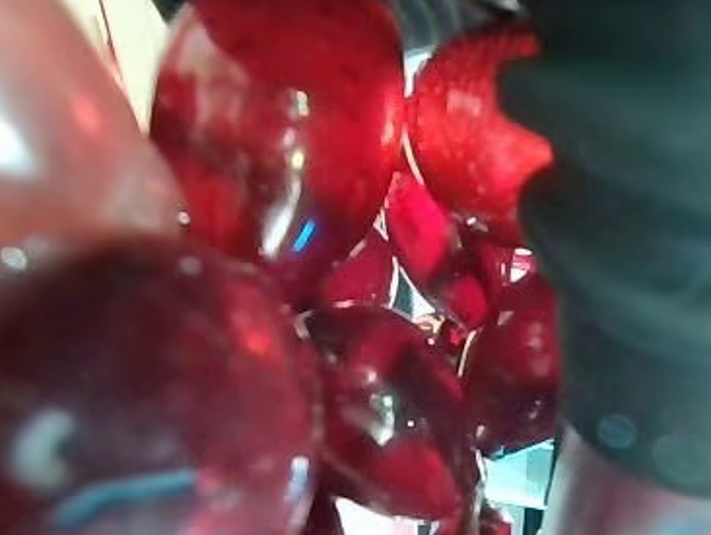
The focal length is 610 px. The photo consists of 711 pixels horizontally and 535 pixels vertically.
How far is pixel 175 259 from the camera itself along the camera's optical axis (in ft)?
0.23

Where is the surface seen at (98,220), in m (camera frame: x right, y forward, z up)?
(-0.028, 0.073, 0.004)

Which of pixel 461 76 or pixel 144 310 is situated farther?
pixel 461 76

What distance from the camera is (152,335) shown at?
0.06 metres

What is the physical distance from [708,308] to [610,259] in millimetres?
11

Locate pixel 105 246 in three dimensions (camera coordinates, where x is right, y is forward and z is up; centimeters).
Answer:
(-2.6, 6.9, 0.2)

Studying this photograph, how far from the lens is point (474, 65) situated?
0.09 m

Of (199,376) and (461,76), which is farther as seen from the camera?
(461,76)

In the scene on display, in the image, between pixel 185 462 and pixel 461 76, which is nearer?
pixel 185 462

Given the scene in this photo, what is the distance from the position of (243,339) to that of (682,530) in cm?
5.9

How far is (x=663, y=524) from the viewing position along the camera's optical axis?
2.77 inches

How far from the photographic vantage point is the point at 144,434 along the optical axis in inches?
2.29

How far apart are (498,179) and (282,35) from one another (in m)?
0.03

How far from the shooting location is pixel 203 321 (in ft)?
0.22

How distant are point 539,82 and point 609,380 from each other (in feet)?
0.11

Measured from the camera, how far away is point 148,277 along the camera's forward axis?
6.7 centimetres

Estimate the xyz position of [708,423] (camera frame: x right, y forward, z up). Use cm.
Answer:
(4.0, 6.4, -1.7)

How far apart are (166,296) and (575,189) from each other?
0.144 feet

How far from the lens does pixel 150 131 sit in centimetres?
9.4

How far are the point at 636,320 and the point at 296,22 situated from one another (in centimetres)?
5.7

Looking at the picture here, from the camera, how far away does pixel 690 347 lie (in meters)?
0.06
